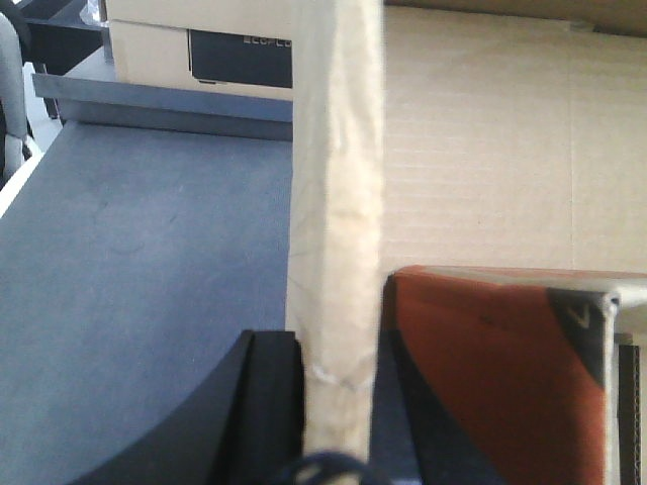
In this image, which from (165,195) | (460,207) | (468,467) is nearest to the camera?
(468,467)

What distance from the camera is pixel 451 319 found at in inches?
6.98

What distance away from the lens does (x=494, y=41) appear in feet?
0.935

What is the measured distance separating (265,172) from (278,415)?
28.97 inches

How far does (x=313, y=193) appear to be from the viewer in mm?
96

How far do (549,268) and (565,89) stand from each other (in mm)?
104

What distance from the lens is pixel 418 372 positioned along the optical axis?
0.093 metres

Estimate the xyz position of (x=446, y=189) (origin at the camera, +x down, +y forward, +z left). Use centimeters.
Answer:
(-1.6, 27.6, -7.4)

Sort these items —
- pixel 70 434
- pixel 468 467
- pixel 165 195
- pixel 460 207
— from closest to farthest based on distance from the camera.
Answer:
pixel 468 467 → pixel 460 207 → pixel 70 434 → pixel 165 195

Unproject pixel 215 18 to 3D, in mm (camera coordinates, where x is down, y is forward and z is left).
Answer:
(-313, 791, 148)

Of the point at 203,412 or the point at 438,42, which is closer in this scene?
the point at 203,412

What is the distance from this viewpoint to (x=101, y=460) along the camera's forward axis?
0.464 m

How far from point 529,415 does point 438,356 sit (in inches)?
2.10

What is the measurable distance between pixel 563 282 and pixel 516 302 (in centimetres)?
1.5

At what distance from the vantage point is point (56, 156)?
794 mm

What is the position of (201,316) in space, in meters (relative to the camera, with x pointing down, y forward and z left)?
(0.115, 0.595, 0.129)

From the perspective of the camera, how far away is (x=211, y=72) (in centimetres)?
81.9

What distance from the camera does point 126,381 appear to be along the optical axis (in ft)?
1.720

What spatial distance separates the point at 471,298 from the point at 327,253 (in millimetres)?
95

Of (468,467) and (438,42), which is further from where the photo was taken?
(438,42)

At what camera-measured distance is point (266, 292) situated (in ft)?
2.067

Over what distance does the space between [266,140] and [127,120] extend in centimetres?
23.2

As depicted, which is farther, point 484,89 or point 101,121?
point 101,121
